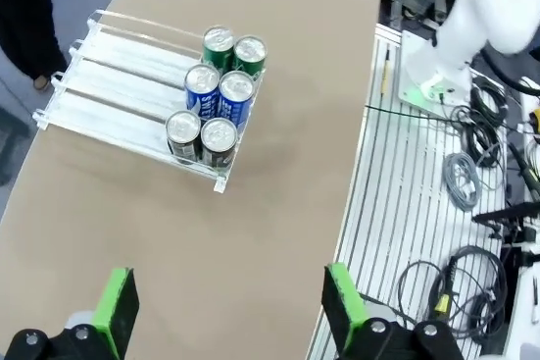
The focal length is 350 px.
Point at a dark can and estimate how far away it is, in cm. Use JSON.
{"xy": [220, 134], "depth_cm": 50.3}
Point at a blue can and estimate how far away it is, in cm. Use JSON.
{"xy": [202, 80], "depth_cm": 50.7}
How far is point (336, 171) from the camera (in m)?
0.631
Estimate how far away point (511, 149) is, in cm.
77.5
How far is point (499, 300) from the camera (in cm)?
66.6
